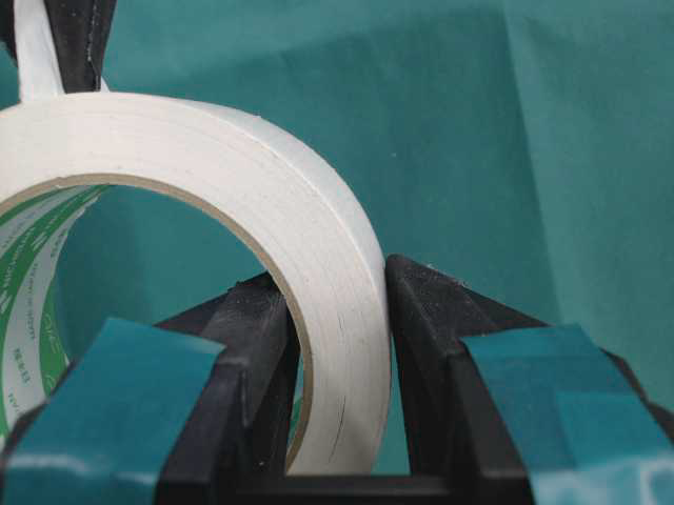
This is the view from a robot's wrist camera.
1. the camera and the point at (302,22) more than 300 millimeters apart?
Yep.
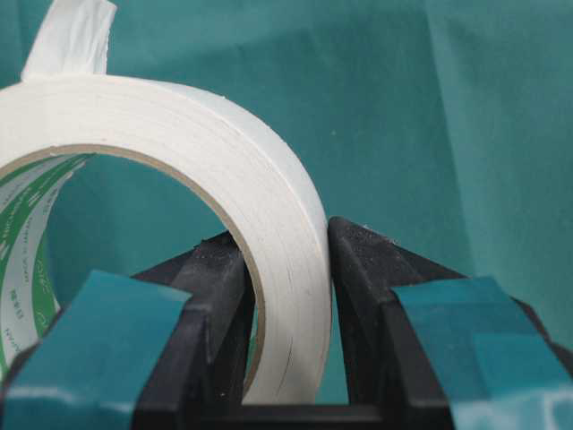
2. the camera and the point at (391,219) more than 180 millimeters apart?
Yep.
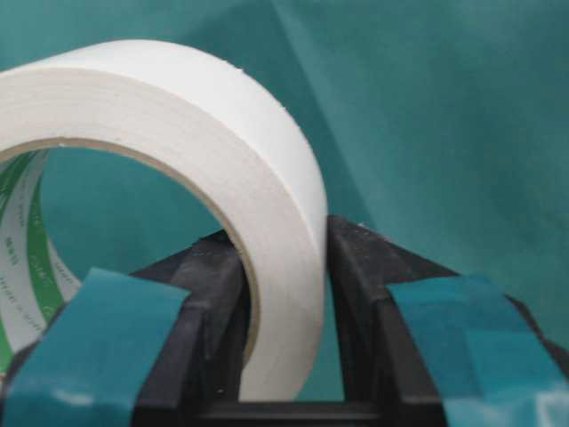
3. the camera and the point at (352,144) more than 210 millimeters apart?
Yep.
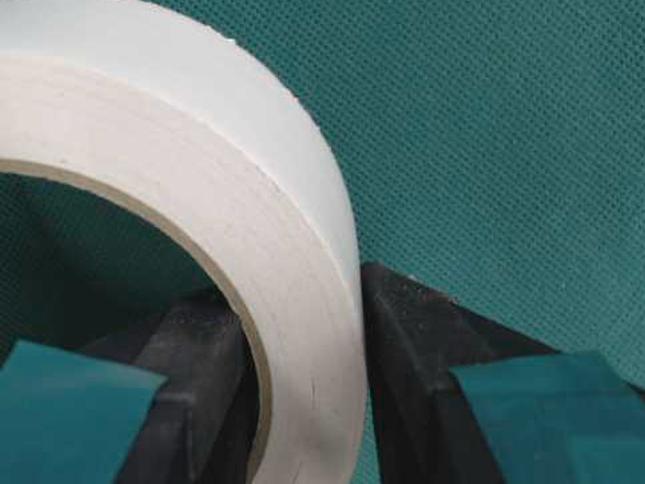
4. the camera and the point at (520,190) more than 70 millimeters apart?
Yep.
